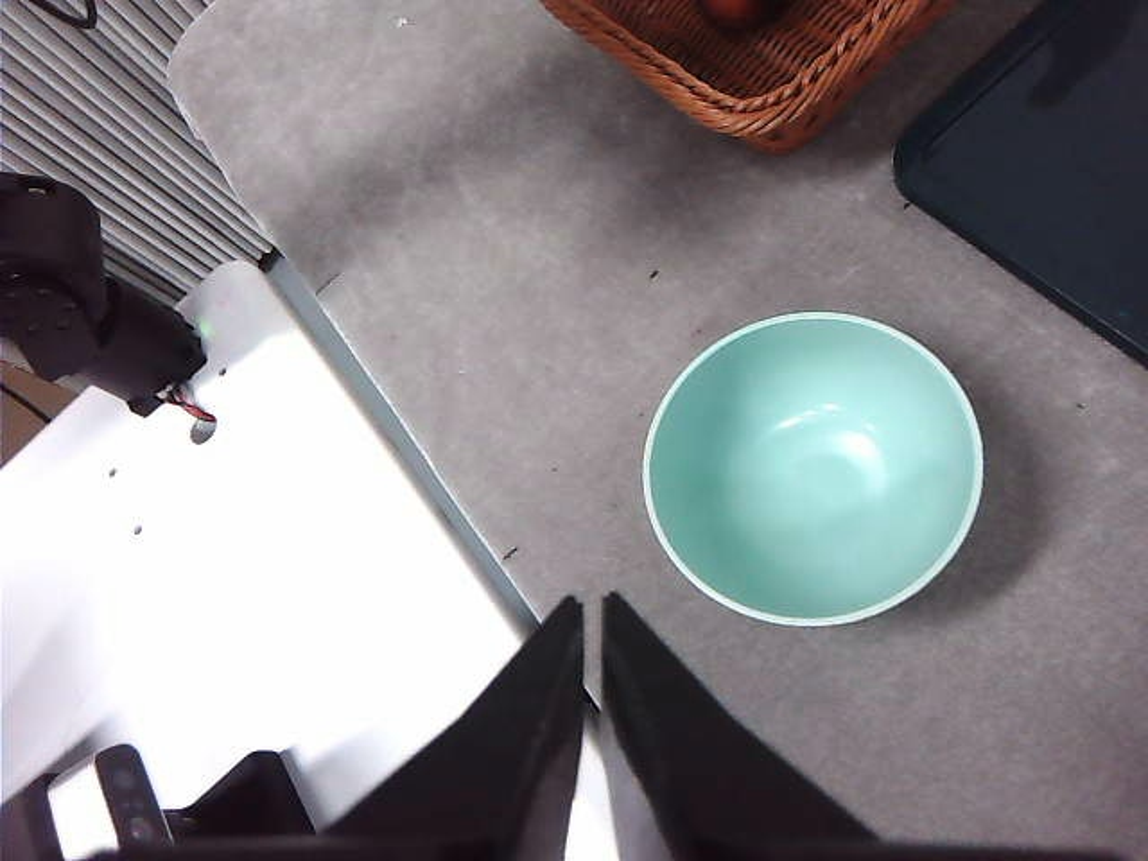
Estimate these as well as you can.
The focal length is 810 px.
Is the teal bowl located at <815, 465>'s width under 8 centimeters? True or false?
false
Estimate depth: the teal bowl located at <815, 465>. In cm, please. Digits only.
34.5
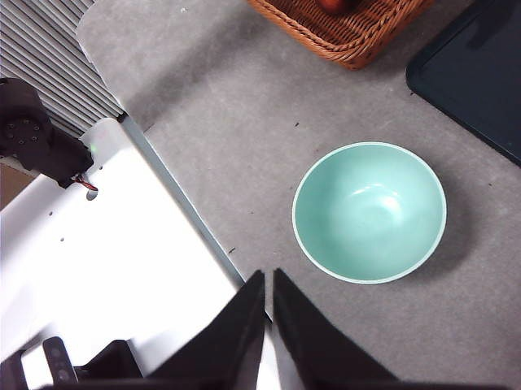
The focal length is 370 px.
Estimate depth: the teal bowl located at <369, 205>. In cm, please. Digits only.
34.6
